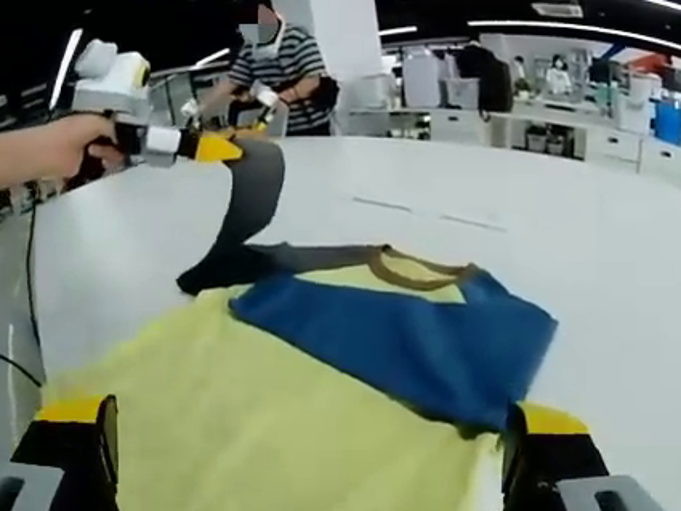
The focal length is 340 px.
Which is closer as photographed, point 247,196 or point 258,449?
point 258,449

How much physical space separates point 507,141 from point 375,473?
9.891ft

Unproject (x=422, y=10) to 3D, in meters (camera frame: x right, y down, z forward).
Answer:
(1.552, -4.224, 4.682)

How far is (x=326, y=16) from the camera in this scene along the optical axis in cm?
259.3

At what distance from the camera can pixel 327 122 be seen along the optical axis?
65.16 inches

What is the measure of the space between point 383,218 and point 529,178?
0.40m

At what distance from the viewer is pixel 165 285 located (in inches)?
16.22

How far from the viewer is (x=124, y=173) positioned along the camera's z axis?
4.586 ft

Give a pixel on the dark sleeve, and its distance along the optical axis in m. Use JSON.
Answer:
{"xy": [244, 215], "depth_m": 0.353}

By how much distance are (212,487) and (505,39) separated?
652.0 centimetres

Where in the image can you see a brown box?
[247,132]

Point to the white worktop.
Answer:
(612, 263)

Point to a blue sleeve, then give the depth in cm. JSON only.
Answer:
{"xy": [396, 335], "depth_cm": 28.9}

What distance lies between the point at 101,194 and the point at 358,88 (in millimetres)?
2392

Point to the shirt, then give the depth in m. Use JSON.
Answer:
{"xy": [260, 455], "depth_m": 0.194}

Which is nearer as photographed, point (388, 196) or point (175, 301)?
point (175, 301)

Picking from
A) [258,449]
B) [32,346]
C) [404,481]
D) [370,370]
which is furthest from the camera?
[32,346]

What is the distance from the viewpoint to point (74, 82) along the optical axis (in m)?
0.23

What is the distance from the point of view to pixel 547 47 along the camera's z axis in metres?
4.10

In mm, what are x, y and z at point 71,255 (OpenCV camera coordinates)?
(-572, 5, 561)

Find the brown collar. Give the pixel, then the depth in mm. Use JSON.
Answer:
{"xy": [412, 266], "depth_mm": 395}

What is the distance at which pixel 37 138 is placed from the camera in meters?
0.20

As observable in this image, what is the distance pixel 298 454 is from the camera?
0.637 feet
